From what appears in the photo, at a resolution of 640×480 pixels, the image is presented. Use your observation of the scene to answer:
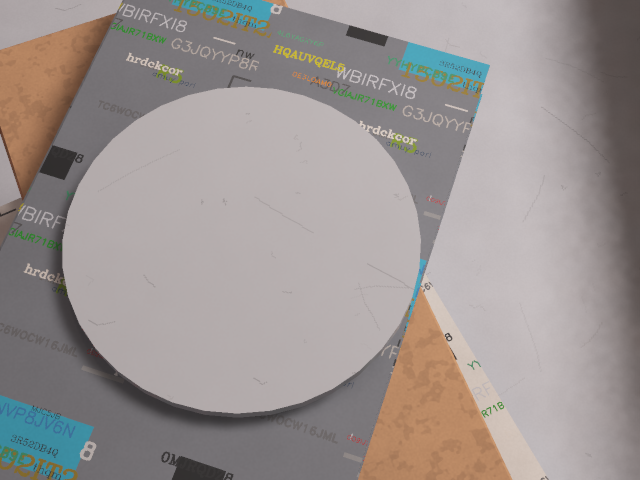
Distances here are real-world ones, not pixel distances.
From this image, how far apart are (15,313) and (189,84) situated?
0.087 metres

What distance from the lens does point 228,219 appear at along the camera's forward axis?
0.329 metres

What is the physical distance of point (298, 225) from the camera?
0.328m

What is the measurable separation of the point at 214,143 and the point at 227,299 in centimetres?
5.0

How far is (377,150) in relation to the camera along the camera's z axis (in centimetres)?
33.8

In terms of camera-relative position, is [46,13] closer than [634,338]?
No

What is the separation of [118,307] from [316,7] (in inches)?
9.59

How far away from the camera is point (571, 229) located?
18.70 inches

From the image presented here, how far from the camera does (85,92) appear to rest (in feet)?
1.150

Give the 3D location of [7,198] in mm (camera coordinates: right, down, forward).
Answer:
(-130, -17, 478)

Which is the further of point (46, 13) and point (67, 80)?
point (46, 13)

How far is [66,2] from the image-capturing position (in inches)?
20.46

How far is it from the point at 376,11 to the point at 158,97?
0.195 metres

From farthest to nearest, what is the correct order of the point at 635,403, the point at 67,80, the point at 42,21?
the point at 42,21, the point at 635,403, the point at 67,80

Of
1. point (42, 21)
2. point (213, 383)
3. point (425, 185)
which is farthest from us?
point (42, 21)

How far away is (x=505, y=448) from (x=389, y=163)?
0.138 meters

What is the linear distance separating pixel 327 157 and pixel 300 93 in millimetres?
26

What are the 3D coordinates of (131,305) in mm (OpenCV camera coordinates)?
(-52, 18, 317)

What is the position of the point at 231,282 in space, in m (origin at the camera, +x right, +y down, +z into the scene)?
(-0.025, 0.012, 0.320)

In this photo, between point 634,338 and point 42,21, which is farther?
point 42,21

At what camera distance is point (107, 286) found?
320 millimetres

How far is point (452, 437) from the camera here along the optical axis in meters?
0.325

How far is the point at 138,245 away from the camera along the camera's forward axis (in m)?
0.325
